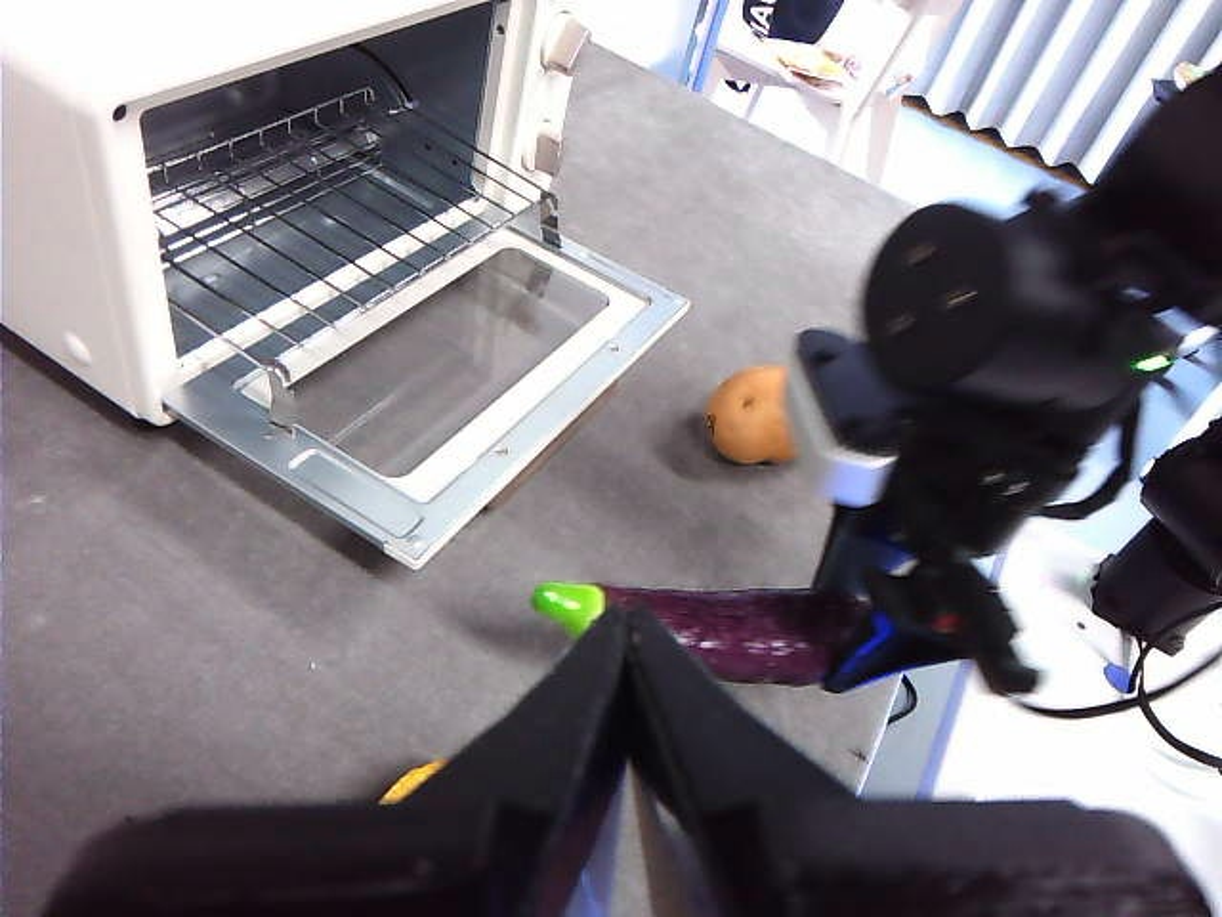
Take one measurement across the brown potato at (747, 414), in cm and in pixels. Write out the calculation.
Physical span ≈ 6.0 cm
Endpoints: (742, 369), (753, 462)
Apparent span = √((753 − 742)² + (462 − 369)²) = 94 px
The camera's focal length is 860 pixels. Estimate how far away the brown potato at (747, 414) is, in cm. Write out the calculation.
Distance from the camera = focal length × physical span ÷ apparent span = 860 × 6.0 ÷ 94 = 54.9 cm
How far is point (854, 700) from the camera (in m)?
0.463
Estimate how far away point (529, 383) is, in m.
0.506
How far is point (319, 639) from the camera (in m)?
0.414
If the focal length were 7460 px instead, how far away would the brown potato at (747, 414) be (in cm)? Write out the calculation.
Distance from the camera = focal length × physical span ÷ apparent span = 7460 × 6.0 ÷ 94 = 476.2 cm
